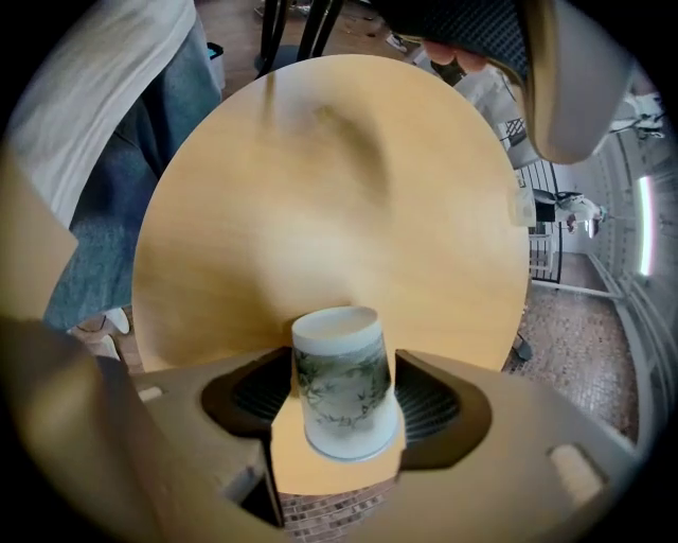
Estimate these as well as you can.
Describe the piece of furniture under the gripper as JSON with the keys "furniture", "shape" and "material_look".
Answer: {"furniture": "table", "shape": "round", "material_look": "light wood"}
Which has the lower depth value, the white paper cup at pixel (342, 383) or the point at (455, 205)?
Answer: the white paper cup at pixel (342, 383)
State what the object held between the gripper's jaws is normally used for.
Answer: Holding drinks
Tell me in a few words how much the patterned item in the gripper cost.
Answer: Can't tell from the photo
